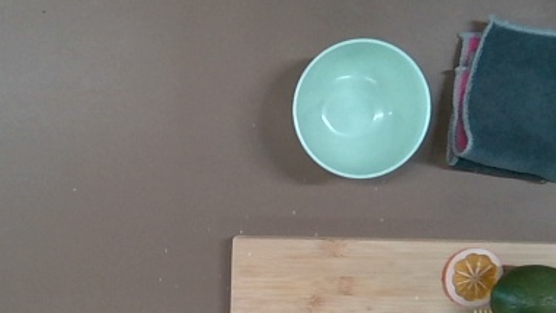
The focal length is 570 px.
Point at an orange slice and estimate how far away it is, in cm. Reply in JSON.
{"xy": [474, 271], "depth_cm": 54.1}
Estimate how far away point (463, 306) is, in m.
0.55
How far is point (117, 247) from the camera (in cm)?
55.6
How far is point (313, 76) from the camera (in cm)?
50.5
